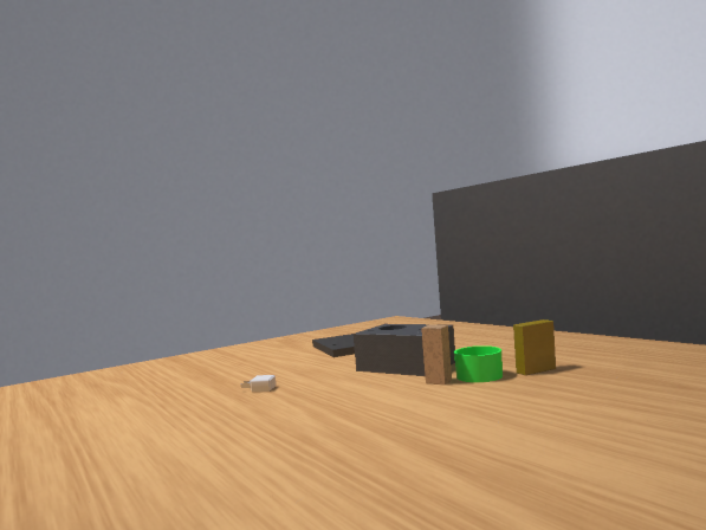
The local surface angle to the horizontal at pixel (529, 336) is 90°.
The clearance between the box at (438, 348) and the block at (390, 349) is 0.015 m.
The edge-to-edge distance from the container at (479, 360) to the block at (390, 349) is 0.034 m.
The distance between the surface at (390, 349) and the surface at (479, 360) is 0.136 m.
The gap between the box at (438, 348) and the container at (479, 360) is 0.008 m.
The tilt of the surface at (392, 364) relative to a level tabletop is 90°.
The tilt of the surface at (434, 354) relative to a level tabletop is 90°.
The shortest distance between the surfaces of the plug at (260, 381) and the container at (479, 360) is 0.247 m.
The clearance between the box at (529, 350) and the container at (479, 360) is 0.018 m.
